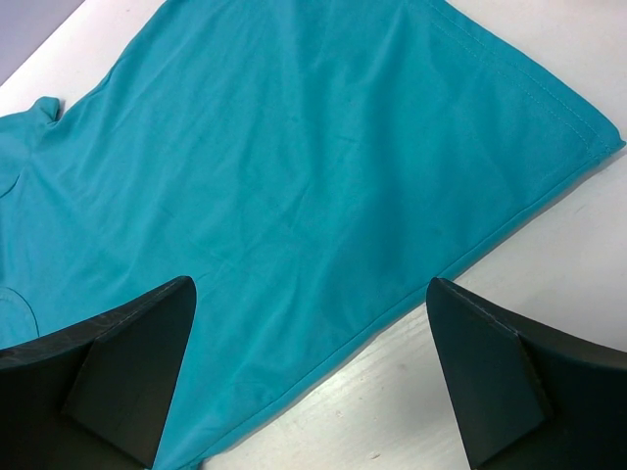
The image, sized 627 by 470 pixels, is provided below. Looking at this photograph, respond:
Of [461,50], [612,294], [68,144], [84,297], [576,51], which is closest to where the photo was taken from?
[612,294]

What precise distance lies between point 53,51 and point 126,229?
333 mm

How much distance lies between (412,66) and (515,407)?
0.266 metres

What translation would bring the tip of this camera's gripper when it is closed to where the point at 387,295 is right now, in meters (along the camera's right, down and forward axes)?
(0.053, 0.022, 0.107)

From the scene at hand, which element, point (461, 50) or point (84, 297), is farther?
point (84, 297)

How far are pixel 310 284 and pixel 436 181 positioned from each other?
0.373ft

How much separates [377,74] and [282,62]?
3.70 inches

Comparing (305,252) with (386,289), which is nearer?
(386,289)

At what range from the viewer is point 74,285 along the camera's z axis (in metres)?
0.385

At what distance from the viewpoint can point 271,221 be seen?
0.307 m

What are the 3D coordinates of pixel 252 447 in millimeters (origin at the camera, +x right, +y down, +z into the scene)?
(-42, 152, 271)

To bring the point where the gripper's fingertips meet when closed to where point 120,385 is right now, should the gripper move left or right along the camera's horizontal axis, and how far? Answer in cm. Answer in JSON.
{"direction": "left", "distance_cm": 4.4}

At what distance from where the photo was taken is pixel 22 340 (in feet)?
1.314

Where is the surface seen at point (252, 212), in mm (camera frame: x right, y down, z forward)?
(-49, -17, 318)

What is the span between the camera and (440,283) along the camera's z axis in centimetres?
13.6

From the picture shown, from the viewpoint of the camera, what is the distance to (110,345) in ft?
0.293

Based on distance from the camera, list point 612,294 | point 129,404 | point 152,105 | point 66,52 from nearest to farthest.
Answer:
point 129,404 < point 612,294 < point 152,105 < point 66,52

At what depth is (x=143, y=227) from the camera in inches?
14.37

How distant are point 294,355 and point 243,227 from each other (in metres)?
0.111

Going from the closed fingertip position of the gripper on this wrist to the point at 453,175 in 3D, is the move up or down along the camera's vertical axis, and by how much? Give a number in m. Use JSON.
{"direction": "up", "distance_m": 0.058}

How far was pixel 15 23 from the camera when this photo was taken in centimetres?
51.6

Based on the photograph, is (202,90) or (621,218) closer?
(621,218)

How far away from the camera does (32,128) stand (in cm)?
48.1

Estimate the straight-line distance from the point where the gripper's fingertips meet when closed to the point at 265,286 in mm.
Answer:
151

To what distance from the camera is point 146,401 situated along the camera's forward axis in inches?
4.24

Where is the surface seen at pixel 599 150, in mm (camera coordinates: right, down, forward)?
(170, -49, 226)

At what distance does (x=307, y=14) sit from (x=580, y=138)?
246 mm
